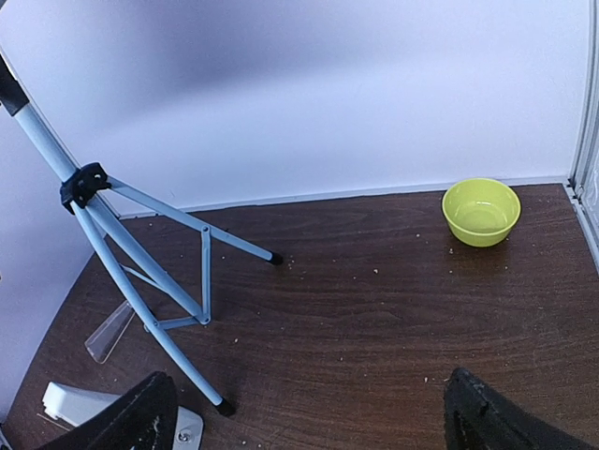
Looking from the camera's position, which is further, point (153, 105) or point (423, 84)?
point (153, 105)

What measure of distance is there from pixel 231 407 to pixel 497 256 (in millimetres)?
407

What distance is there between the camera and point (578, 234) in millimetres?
346

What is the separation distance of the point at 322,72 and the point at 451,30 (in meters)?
0.202

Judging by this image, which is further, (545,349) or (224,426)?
(224,426)

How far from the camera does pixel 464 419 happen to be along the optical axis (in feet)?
0.247

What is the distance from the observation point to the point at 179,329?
481mm

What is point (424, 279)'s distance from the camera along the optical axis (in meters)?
0.404

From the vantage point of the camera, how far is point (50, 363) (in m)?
0.514

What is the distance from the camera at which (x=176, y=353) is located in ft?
1.036

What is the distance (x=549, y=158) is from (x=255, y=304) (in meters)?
0.549

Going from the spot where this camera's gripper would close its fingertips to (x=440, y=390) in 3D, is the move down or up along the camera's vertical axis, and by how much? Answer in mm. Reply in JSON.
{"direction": "down", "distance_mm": 130}

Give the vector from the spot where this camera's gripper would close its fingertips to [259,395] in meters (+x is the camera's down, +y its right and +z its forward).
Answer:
(0.165, -0.058, 0.271)

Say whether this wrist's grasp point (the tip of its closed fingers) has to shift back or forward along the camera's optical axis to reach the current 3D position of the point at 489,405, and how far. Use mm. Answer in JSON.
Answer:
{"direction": "back", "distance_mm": 29}

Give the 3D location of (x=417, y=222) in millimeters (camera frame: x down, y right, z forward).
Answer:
(-1, 178, 477)

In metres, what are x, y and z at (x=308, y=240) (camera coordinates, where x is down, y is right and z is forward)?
(0.029, 0.007, 0.530)

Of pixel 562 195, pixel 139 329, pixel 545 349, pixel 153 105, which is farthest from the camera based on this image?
pixel 153 105

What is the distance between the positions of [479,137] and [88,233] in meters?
0.548

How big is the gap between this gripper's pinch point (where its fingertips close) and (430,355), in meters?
0.296

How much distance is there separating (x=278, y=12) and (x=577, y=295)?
560 mm

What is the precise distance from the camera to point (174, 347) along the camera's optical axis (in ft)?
1.035

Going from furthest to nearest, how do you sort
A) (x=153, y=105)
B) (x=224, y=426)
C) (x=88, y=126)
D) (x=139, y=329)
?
(x=88, y=126) → (x=153, y=105) → (x=139, y=329) → (x=224, y=426)

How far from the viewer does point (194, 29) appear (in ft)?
1.407

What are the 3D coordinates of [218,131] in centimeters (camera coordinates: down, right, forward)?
(-17.2, -16.2, 57.2)

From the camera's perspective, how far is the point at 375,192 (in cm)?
55.8

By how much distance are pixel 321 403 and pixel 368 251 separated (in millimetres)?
231
